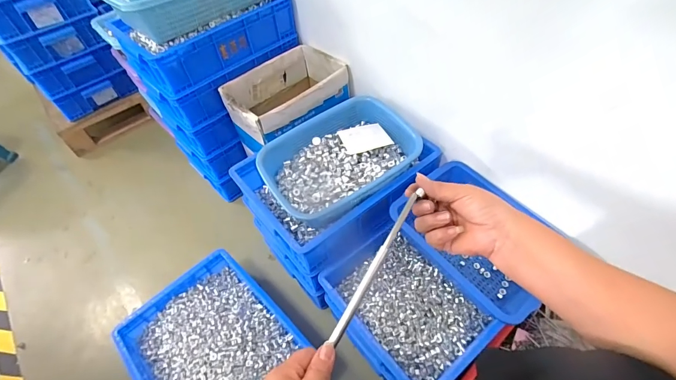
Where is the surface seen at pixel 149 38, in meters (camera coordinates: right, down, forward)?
(-0.456, -0.368, 0.813)

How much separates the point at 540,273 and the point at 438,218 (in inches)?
4.50

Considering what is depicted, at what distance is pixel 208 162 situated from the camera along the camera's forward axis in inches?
39.84

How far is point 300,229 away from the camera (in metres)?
0.74

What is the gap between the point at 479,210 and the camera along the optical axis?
373mm

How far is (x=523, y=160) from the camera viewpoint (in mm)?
679

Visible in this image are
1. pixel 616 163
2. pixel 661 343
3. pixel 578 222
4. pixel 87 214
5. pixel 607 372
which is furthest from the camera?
pixel 87 214

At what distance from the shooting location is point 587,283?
0.31 metres

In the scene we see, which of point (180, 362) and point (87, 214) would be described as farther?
point (87, 214)

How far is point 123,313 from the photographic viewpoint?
0.92 meters

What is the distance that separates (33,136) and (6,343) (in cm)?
104.7

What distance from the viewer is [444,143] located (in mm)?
804

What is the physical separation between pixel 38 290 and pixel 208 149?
64.3 centimetres

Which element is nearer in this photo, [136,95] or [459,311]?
[459,311]

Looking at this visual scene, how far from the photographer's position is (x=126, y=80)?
52.37 inches

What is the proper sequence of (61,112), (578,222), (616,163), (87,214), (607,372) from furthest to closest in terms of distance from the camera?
(61,112)
(87,214)
(578,222)
(616,163)
(607,372)

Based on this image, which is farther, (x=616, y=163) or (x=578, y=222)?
(x=578, y=222)

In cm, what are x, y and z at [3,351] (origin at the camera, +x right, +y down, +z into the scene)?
(-87.7, 42.4, 88.1)

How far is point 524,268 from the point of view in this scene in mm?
349

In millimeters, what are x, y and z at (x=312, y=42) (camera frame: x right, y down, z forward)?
(-74, -427, 971)

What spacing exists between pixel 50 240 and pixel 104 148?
0.45 m

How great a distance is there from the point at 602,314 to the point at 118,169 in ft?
5.24

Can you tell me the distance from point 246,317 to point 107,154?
1.03m
